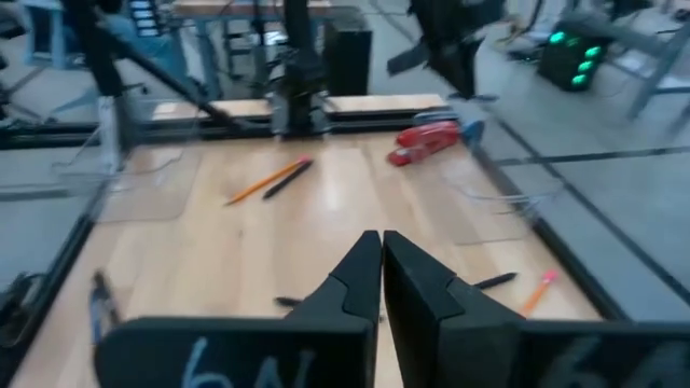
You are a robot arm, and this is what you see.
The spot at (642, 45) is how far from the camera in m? 2.84
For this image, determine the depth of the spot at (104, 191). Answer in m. 0.53
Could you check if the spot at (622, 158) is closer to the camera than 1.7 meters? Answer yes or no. no
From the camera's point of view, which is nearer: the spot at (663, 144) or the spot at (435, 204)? spot at (435, 204)
